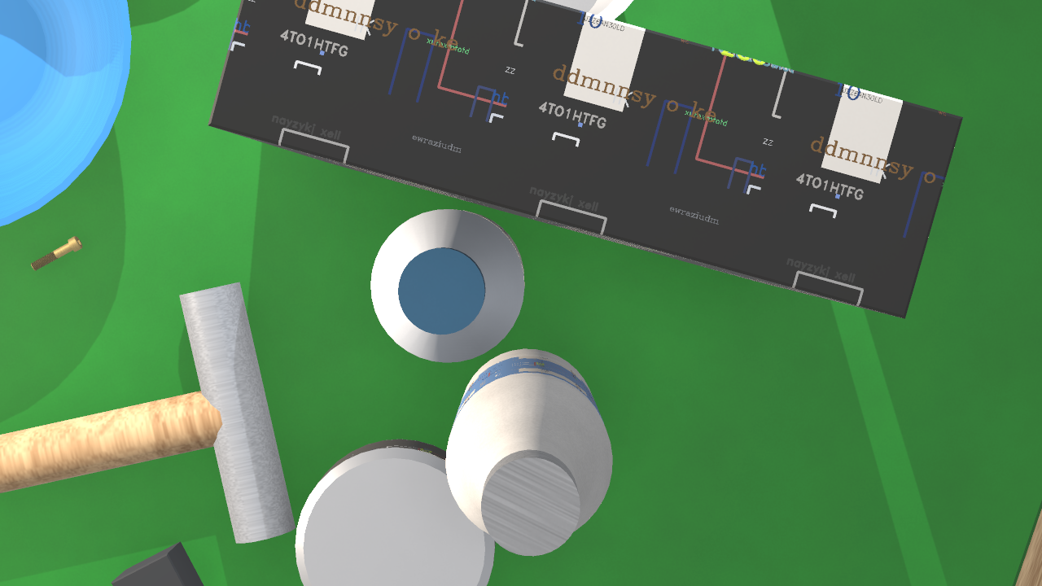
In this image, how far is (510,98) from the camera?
1.434 feet

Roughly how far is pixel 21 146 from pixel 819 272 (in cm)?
40.7

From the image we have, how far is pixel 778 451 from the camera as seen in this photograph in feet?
2.377

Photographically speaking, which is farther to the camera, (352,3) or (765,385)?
(765,385)

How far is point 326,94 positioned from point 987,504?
0.415 metres

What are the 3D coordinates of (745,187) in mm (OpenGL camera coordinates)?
(60, 28, -438)

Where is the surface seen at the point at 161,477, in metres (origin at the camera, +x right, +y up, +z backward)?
(-0.160, -0.082, -0.725)

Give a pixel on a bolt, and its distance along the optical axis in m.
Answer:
(58, 253), 0.716 m

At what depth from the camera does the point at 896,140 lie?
17.22 inches

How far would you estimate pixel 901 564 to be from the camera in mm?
727

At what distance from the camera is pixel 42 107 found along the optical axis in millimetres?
713

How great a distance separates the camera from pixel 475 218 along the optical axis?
608mm

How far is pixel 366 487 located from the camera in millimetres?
690

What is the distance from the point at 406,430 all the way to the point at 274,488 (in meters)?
0.064

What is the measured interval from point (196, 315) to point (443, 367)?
0.360 feet

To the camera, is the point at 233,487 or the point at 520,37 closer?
the point at 520,37

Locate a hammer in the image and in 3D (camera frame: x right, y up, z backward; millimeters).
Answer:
[179,425], at (-146, -57, -699)

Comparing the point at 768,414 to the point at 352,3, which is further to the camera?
the point at 768,414

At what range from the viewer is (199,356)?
2.294 feet
